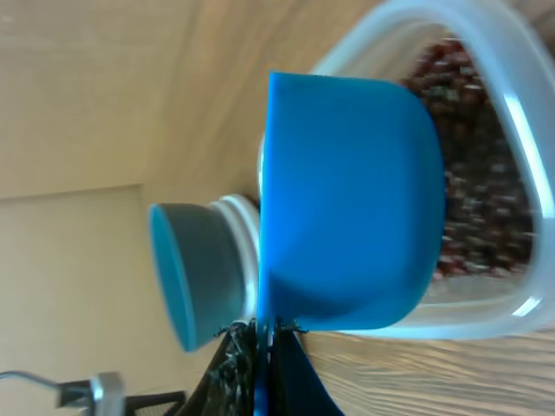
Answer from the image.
Does the spot at (156, 339) or the spot at (142, 132) sit farther from the camera?

My answer is the spot at (156, 339).

Looking at this photo, what's the depth of the spot at (548, 213)? (in centimeters)

About 9.3 centimeters.

Would you say the spot at (130, 317) sits under 80 centimeters away from the camera?

No

If you stretched a string from the spot at (141, 326) straight to the spot at (142, 132), how long would it be? (in centimeters)

Roughly 63.3 centimeters.

